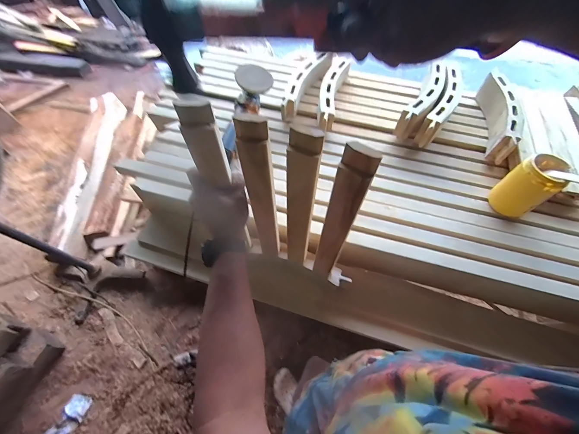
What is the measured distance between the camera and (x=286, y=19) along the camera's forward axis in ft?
0.718

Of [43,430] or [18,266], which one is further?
[18,266]

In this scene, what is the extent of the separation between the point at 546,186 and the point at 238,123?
0.662 metres

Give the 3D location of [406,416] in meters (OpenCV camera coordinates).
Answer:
(0.107, 0.183, 0.239)

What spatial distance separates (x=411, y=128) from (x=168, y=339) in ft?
4.742

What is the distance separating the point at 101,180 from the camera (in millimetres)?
1629

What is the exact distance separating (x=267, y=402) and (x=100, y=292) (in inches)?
41.63

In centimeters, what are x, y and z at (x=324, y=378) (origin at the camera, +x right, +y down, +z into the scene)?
(7.9, 36.1, 58.5)

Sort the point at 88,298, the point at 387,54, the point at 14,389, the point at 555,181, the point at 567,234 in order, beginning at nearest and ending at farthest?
1. the point at 387,54
2. the point at 555,181
3. the point at 567,234
4. the point at 14,389
5. the point at 88,298

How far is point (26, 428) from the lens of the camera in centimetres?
115.3

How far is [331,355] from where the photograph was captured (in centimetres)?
129.6

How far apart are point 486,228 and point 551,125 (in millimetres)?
431

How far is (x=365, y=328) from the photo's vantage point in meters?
0.645

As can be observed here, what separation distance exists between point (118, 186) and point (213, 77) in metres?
1.126

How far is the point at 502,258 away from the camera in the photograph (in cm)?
60.9

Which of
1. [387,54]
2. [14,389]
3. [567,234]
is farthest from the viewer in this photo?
[14,389]

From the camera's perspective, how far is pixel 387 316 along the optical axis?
64.3cm

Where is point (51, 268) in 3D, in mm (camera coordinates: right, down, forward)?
(-1405, 302, 1547)

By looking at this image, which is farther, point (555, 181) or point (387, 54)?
point (555, 181)

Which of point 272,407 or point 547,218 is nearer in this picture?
point 547,218

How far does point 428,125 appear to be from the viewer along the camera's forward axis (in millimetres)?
711

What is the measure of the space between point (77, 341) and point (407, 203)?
166.4cm

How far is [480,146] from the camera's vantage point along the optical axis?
2.569 ft
